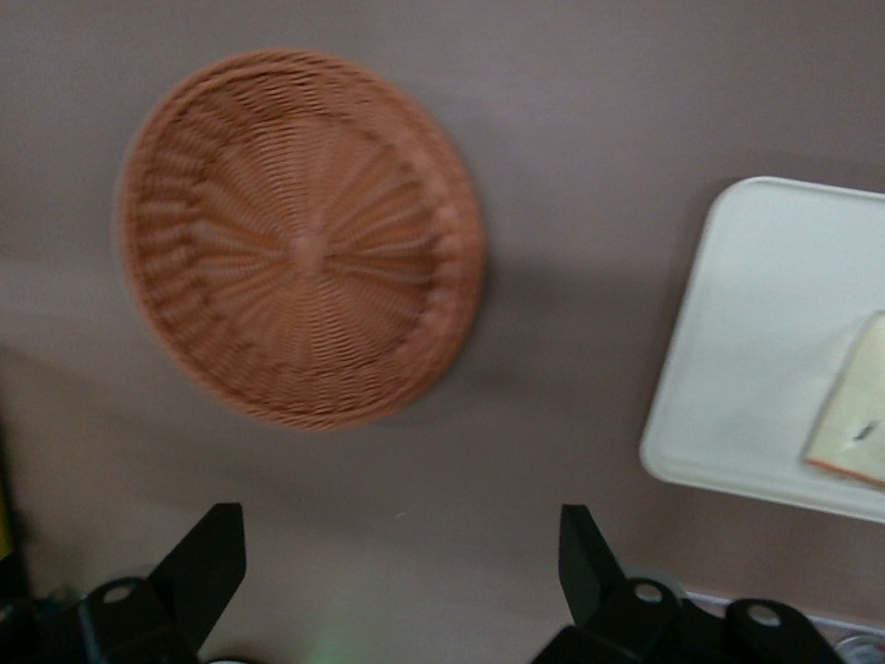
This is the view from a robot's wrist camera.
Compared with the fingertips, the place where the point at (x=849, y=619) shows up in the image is lower.
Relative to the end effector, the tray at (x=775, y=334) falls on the right.
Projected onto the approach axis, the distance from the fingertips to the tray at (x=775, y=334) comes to 276 mm.
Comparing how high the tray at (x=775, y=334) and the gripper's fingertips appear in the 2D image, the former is higher.
